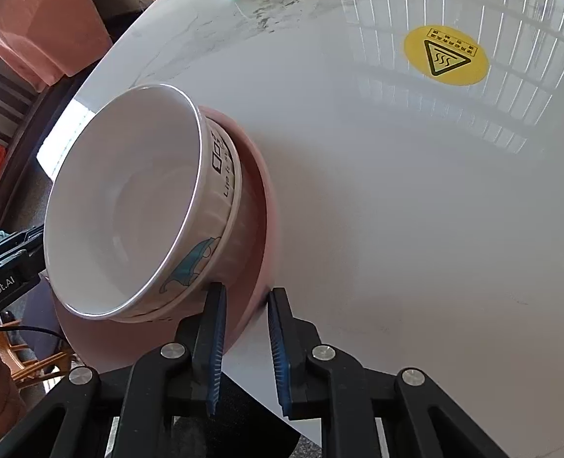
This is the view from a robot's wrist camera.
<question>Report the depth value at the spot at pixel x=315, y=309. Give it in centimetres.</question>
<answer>22.0 centimeters</answer>
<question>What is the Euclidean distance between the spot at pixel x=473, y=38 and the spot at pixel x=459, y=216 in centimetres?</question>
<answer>21.8 centimeters</answer>
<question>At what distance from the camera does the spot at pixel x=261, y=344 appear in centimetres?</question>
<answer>22.3 centimeters</answer>
